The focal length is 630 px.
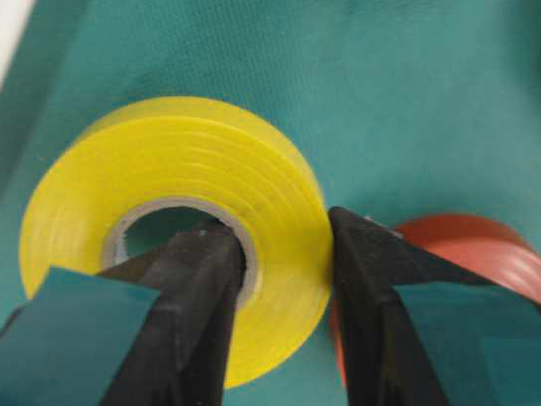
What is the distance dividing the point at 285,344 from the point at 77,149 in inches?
2.71

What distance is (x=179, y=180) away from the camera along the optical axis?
0.140 meters

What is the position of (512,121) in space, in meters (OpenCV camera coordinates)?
(0.072, -0.024, 0.186)

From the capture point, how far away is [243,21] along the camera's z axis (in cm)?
16.8

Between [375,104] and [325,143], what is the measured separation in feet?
0.060

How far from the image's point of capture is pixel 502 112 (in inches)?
7.26

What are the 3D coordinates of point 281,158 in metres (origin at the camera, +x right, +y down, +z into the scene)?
(0.002, -0.010, 0.137)

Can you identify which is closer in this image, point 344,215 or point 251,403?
point 344,215

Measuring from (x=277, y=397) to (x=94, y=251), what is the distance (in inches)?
4.09

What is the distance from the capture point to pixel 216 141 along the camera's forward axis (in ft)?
0.445

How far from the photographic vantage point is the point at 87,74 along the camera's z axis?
171mm

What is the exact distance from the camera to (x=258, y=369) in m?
0.160

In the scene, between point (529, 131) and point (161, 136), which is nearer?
point (161, 136)

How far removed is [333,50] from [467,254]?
2.76 inches

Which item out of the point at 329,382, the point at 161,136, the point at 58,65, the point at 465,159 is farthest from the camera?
the point at 329,382

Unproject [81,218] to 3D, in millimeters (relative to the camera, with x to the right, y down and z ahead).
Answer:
(-43, 4, 144)

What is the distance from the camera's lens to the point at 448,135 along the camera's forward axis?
18.6cm

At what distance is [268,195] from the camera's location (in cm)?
14.2

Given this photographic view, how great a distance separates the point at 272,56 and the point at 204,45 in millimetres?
19

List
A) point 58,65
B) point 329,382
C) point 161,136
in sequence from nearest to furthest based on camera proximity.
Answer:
1. point 161,136
2. point 58,65
3. point 329,382

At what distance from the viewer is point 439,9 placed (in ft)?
0.558

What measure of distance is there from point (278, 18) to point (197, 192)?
0.188 ft
